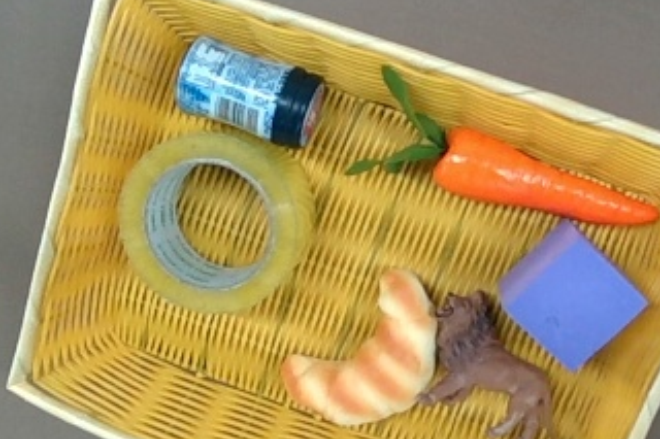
Is the claim 'the yellow basket at pixel (170, 382) is not on the left side of the photo' correct?
[A] yes
[B] no
=> B
If one were laid flat on top of the other, which could end up completely hidden from above, the tape or the yellow basket at pixel (170, 382)?
[A] the yellow basket
[B] the tape
=> B
Would a negative result for the width of the yellow basket at pixel (170, 382) minus the width of the tape indicate a calculation mistake?
[A] no
[B] yes
=> B
Is the tape closer to the image's left edge than to its right edge?
[A] yes
[B] no
=> A
